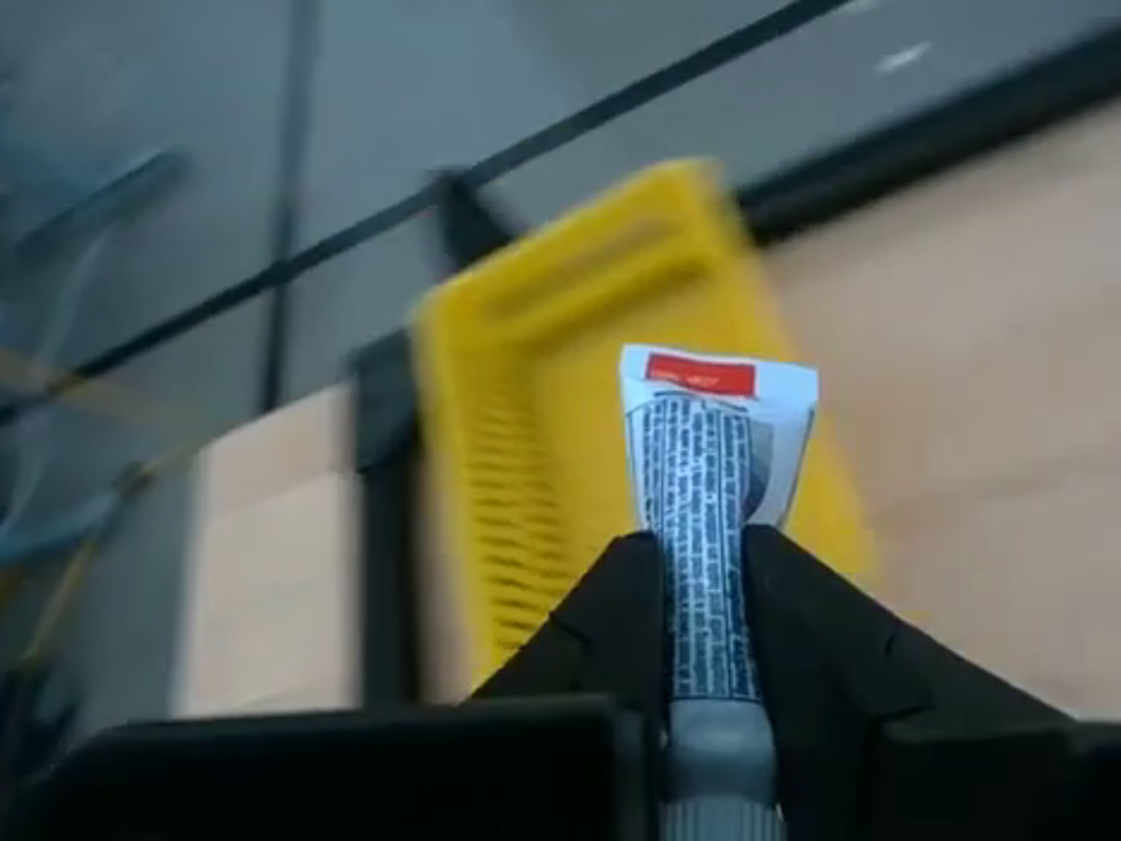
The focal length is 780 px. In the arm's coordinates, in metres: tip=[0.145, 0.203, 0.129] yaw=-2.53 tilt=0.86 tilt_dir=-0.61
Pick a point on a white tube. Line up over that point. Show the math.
White tube: at (710, 492)
Going straight down, the gripper lands at: (703, 554)
Offset right in the image ≈ 0.005 m
Offset up in the image ≈ 0.005 m
Image right, in the arm's axes = (cos(yaw), sin(yaw)) = (cos(-2.53), sin(-2.53)) = (-0.819, -0.574)
Image up, in the arm's axes = (-sin(yaw), cos(yaw)) = (0.574, -0.819)
Move = offset right * image right + offset up * image up = 0.005 * (-0.819, -0.574) + 0.005 * (0.574, -0.819) = (-0.001, -0.007) m
New position = tip + move = (0.145, 0.203) + (-0.001, -0.007) = (0.144, 0.196) m
Distance to move = sqrt((-0.001)^2 + (-0.007)^2) = 0.007 m
Lined up before the move (within 0.02 m)? 0.007 < 0.02, so yes
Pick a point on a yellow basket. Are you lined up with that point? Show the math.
Yellow basket: at (556, 434)
Going straight down, the gripper lands at: (703, 554)
Offset right in the image ≈ -0.093 m
Offset up in the image ≈ 0.090 m
Image right, in the arm's axes = (cos(yaw), sin(yaw)) = (cos(-2.53), sin(-2.53)) = (-0.819, -0.574)
Image up, in the arm's axes = (-sin(yaw), cos(yaw)) = (0.574, -0.819)
Move = offset right * image right + offset up * image up = -0.093 * (-0.819, -0.574) + 0.090 * (0.574, -0.819) = (0.128, -0.020) m
New position = tip + move = (0.145, 0.203) + (0.128, -0.020) = (0.273, 0.183) m
Distance to move = sqrt(0.128^2 + (-0.020)^2) = 0.130 m
Lined up (within 0.02 m)? 0.130 >= 0.02, so no
